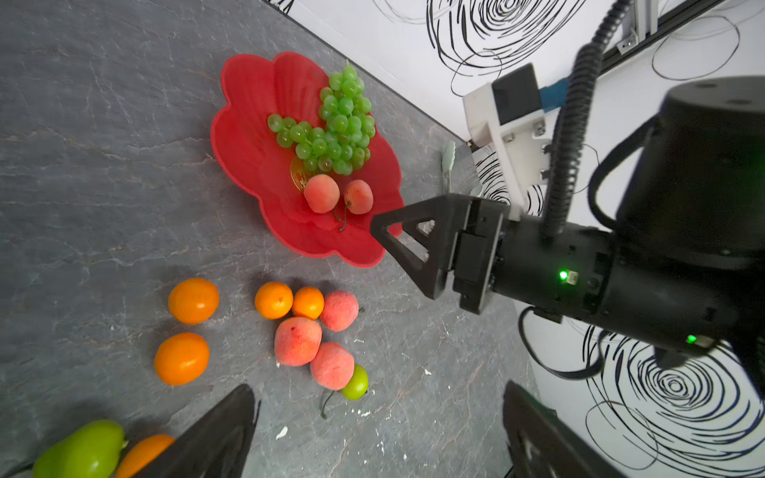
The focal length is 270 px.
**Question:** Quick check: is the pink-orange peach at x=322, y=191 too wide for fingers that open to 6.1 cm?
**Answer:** No

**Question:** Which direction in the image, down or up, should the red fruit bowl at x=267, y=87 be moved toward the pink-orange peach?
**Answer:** Down

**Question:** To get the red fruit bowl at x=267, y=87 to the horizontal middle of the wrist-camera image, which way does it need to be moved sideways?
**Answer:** Right

